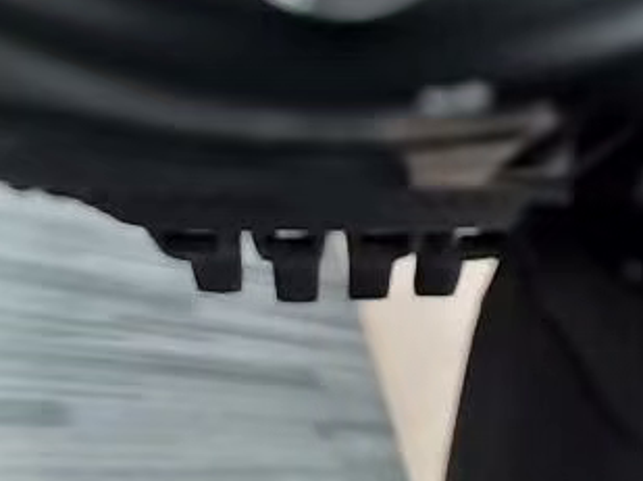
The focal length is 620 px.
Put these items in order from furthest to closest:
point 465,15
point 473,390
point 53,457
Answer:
point 53,457
point 473,390
point 465,15

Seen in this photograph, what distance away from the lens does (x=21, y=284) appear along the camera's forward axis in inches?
28.38

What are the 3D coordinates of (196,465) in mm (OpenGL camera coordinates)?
(-143, -260, -688)

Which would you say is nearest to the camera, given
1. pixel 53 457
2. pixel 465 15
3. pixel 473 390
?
pixel 465 15

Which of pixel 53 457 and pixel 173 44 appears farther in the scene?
pixel 53 457

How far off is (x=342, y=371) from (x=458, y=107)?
2.922 ft

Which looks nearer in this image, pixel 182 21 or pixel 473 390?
pixel 182 21

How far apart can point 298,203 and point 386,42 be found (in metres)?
0.02

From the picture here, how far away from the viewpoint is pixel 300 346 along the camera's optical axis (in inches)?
35.49

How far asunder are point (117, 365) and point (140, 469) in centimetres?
12.8

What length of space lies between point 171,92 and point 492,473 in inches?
1.83

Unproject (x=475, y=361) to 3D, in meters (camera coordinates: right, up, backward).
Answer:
(0.019, -0.015, -0.073)

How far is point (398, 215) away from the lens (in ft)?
0.23

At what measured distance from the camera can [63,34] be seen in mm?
50

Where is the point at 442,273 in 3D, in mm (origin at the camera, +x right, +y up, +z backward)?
(21, -6, -109)

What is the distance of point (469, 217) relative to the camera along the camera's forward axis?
7.1 centimetres

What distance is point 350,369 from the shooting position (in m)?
0.93

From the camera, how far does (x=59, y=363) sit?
0.68 m

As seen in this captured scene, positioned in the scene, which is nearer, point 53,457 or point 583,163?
point 583,163

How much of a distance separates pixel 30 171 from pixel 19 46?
0.051 ft

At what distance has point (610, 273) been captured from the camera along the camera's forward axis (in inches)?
2.12

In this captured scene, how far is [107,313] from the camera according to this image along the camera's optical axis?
0.76 m
